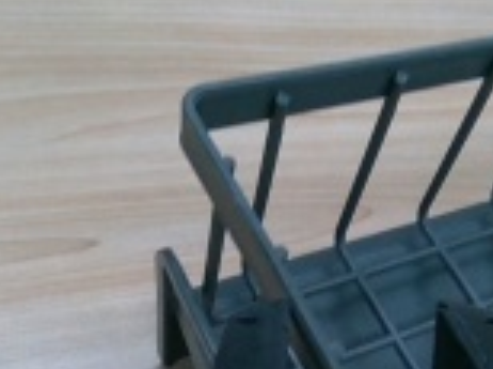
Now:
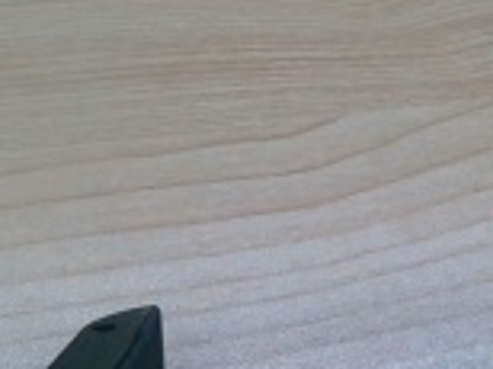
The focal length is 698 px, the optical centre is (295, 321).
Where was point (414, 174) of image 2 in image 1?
out of view
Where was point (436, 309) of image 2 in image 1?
out of view
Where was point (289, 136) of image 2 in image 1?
out of view
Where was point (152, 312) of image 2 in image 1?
on the gripper
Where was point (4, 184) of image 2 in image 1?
out of view
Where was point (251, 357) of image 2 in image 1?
out of view
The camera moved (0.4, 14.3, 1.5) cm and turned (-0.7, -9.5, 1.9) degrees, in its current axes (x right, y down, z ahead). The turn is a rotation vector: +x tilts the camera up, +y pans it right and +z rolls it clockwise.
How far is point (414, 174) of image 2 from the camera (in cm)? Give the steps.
Match in image 1: out of view, so can't triangulate
Depth by eye: about 14.1 cm
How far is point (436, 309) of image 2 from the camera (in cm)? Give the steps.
Match in image 1: out of view, so can't triangulate
Depth by eye: about 12.6 cm
